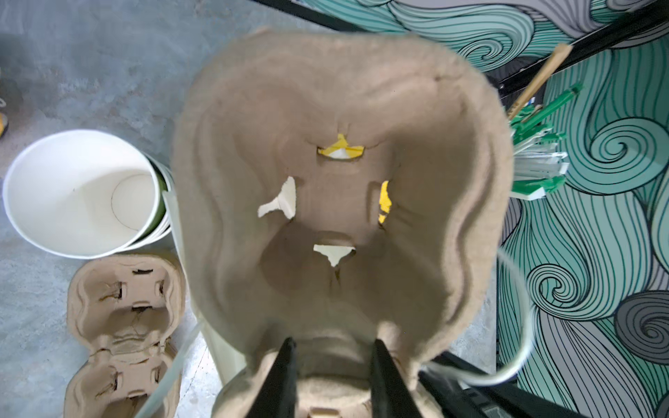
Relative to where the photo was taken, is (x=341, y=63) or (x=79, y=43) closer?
(x=341, y=63)

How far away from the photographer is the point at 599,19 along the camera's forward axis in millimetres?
468

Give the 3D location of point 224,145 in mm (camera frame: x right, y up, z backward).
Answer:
(-34, 21, -75)

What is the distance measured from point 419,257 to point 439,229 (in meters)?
0.016

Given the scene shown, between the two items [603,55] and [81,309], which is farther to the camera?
[603,55]

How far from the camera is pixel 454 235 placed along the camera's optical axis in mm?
79

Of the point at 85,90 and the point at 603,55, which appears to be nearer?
the point at 85,90

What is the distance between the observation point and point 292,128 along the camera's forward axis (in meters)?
0.091

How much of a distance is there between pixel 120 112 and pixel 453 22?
0.625 metres

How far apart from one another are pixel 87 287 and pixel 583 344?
883 mm

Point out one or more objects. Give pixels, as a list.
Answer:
- brown pulp cup carrier (340, 174)

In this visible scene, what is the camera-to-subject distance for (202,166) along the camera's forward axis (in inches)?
2.80

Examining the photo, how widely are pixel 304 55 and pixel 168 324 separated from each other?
0.337 m

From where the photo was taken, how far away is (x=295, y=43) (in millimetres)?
62

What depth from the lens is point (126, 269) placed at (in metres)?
0.302

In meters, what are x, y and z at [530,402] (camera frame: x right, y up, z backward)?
(0.104, -0.090, -0.121)

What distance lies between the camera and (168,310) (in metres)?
0.287

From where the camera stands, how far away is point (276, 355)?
0.293 ft
